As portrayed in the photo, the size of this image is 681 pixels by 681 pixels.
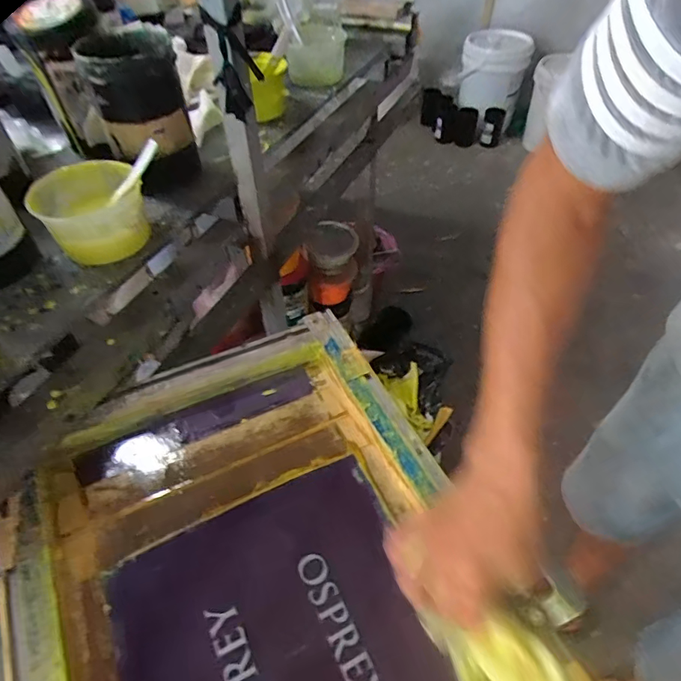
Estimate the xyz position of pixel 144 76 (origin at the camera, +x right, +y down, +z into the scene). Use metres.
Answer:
(-0.207, -0.279, 0.497)

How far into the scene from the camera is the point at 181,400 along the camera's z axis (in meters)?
0.523

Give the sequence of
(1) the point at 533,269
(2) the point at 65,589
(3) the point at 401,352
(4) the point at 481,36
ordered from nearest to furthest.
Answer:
(1) the point at 533,269 → (2) the point at 65,589 → (3) the point at 401,352 → (4) the point at 481,36

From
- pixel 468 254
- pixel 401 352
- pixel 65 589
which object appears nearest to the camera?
pixel 65 589

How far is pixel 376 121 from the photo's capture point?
98.1cm

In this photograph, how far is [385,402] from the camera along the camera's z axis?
0.536 metres

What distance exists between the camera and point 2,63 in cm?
61.9

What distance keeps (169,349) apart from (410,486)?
32.7cm

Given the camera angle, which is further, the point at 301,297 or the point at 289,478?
the point at 301,297

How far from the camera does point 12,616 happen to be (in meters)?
0.376

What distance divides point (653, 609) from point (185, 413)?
1.201m

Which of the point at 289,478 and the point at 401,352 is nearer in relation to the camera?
the point at 289,478

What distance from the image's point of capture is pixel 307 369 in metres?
0.584

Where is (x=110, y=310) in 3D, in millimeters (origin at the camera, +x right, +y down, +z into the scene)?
(-239, -31, 486)

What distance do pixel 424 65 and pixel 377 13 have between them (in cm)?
164.6

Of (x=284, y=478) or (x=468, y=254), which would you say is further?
(x=468, y=254)

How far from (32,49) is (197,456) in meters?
0.483

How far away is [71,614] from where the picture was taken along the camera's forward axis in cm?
40.0

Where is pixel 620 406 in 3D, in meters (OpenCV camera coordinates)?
(0.382, 0.090, 0.641)

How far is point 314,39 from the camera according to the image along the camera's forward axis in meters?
0.767

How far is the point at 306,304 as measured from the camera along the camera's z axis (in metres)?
1.049

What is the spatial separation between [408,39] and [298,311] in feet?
2.083

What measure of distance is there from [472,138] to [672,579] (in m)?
1.932
